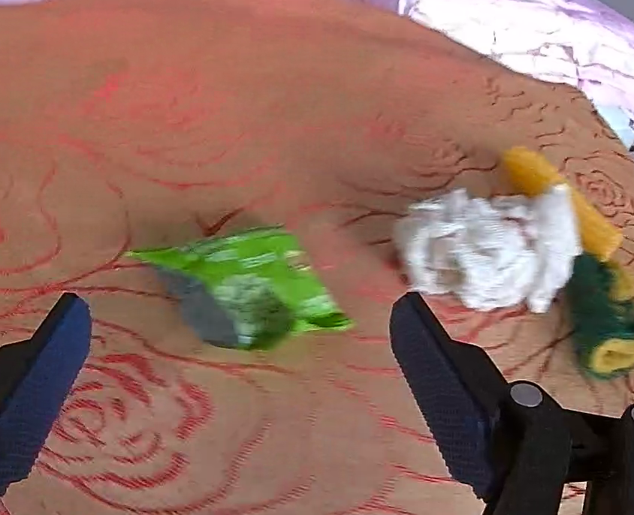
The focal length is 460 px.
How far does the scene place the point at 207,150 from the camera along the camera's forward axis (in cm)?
21.1

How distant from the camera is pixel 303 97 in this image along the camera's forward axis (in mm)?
258

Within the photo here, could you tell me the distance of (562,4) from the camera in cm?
71.3

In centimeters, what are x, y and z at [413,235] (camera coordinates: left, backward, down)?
(-3.7, -17.5, -0.8)

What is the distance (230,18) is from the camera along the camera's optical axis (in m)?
0.313

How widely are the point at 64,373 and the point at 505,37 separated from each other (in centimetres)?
76.7

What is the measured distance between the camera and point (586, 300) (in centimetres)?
19.0

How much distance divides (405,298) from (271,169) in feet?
0.403

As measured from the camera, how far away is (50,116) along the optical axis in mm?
196

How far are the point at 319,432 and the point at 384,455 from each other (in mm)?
24

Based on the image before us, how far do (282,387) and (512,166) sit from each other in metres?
0.166

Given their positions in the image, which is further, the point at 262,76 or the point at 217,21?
the point at 217,21

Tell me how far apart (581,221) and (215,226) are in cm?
17.3

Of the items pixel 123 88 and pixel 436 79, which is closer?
pixel 123 88

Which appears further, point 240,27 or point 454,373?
point 240,27

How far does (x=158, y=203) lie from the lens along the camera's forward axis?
18.4cm

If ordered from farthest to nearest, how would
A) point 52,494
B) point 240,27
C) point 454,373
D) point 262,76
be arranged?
point 240,27, point 262,76, point 52,494, point 454,373

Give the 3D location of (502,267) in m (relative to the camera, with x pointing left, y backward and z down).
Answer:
(-0.071, -0.169, 0.006)

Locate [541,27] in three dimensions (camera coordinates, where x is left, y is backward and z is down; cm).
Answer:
(-40.6, -66.3, -37.0)

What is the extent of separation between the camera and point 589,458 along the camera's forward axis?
0.069m

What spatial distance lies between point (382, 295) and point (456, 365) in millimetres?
97

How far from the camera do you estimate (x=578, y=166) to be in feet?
0.984

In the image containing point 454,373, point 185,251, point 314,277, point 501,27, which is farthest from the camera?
point 501,27
